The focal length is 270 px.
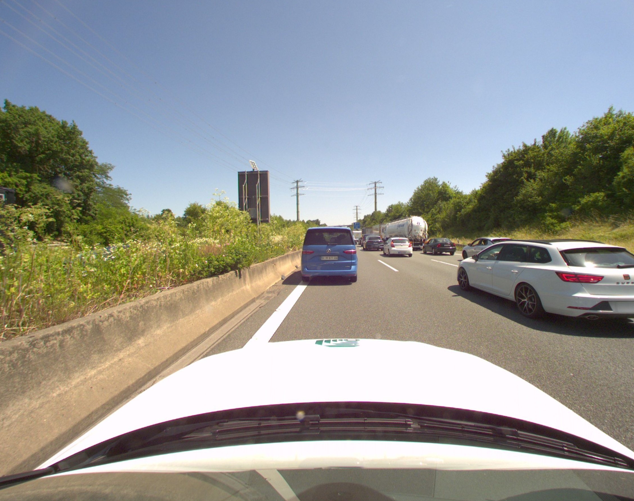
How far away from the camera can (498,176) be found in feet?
108

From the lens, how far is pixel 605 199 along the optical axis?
20.7m

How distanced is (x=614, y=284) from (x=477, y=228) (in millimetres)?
37709

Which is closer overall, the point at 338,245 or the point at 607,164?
the point at 338,245

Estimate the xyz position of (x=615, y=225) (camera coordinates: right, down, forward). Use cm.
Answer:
(2140, -174, 1821)

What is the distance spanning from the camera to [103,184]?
197 feet

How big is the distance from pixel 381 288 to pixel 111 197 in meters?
67.9

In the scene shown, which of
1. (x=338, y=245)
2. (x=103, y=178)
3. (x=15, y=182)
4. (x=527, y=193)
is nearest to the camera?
(x=338, y=245)

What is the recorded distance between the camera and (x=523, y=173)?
30.0 metres

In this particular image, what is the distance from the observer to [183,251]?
5.50 m

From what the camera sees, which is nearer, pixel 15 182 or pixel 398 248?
pixel 398 248

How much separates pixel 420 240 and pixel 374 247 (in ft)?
19.6

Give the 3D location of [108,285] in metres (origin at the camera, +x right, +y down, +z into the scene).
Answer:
(-2.37, 0.39, 3.33)

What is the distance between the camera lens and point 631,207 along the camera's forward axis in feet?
61.1

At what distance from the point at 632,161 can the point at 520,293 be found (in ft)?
92.7

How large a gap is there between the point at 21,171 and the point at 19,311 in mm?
47773

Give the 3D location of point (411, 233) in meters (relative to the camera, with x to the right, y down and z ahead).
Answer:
(10.37, -1.88, 29.13)

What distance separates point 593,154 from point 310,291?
30.3 metres

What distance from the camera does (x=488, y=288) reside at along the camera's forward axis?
244 inches

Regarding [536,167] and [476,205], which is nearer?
[536,167]

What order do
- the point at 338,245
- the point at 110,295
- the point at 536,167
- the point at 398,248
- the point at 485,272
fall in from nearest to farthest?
the point at 110,295, the point at 485,272, the point at 338,245, the point at 398,248, the point at 536,167

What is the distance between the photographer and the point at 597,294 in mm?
3878

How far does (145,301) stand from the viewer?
11.6ft
